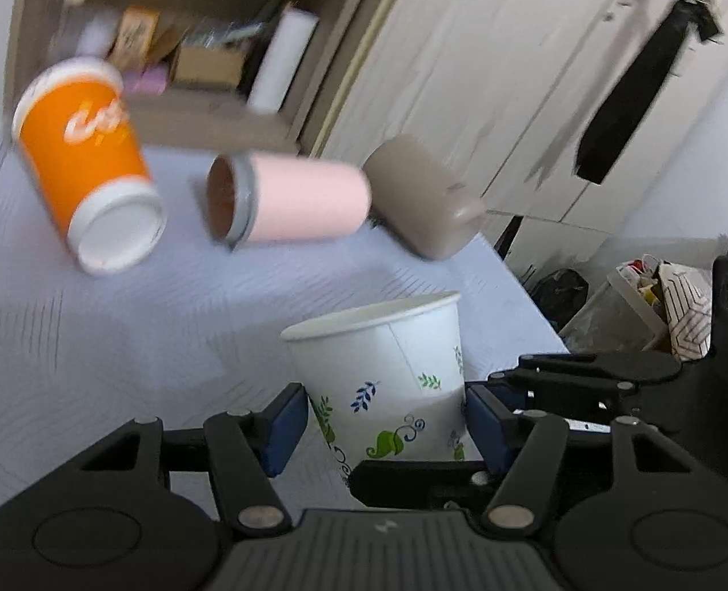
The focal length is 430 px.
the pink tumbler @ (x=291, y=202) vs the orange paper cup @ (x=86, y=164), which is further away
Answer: the pink tumbler
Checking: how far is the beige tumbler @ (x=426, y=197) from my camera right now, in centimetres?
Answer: 35.0 cm
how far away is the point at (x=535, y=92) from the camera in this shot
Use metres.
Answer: 0.691 m
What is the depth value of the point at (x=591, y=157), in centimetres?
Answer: 73.6 cm
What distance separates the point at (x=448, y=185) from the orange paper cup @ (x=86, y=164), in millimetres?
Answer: 275 mm
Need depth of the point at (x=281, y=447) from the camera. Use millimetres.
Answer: 111 mm
